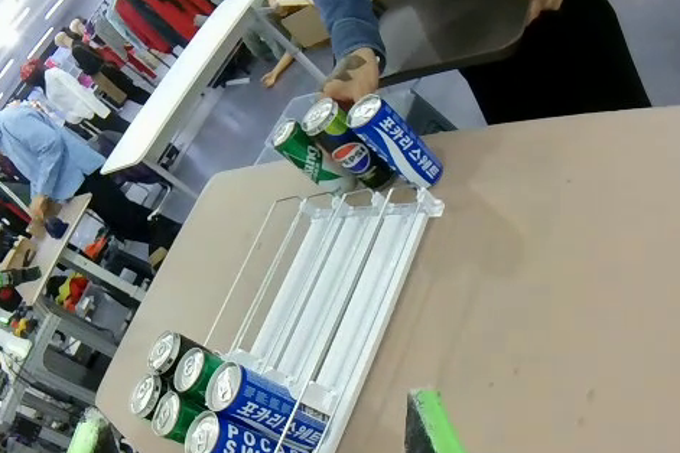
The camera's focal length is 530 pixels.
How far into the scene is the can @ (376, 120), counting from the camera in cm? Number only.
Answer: 57.9
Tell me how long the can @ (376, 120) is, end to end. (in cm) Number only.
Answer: 13.6
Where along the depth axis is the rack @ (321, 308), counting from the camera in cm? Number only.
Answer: 66.5
